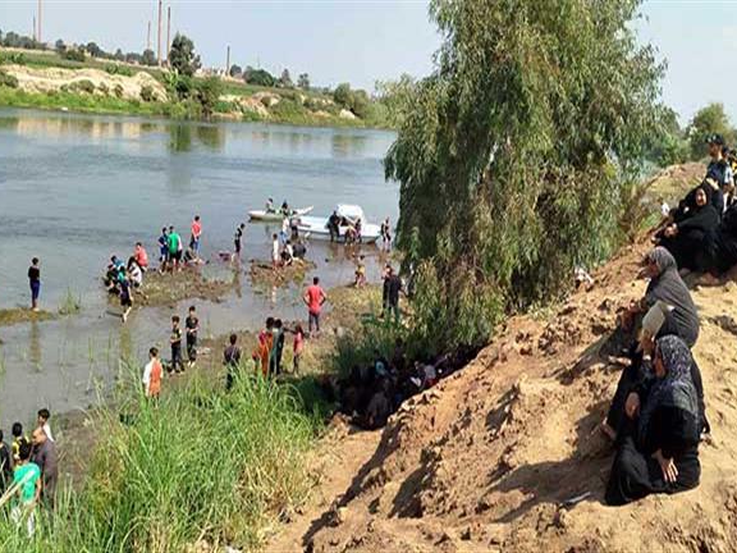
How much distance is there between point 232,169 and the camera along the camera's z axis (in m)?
58.0

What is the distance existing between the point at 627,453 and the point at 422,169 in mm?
8861

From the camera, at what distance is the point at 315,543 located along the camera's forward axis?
899cm

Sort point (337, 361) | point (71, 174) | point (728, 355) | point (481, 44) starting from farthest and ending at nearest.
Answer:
point (71, 174), point (337, 361), point (481, 44), point (728, 355)

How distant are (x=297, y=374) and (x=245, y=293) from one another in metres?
9.43

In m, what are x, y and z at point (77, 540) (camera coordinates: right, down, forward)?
(-2.63, 2.39, 7.97)

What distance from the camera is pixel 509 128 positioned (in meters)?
14.0

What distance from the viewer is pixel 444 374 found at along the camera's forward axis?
1426 centimetres

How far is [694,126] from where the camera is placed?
5661 cm

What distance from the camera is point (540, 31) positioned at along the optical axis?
46.9 feet

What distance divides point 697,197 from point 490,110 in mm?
4579

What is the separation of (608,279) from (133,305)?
14.7 meters

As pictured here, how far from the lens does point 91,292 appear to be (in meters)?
25.5

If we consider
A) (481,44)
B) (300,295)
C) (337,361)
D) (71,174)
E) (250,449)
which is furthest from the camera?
(71,174)

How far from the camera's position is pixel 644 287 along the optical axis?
36.1 ft

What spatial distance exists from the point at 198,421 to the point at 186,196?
36.3 meters

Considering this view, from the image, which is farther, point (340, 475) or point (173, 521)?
point (340, 475)

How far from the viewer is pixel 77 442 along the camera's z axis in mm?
14194

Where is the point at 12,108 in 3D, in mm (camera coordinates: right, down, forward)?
(-32744, -15492, 81300)

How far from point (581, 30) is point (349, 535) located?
9905 mm

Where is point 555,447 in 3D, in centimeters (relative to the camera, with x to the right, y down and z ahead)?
(173, 158, 788)

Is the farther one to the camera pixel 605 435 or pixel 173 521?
pixel 173 521

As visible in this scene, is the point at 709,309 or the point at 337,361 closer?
the point at 709,309
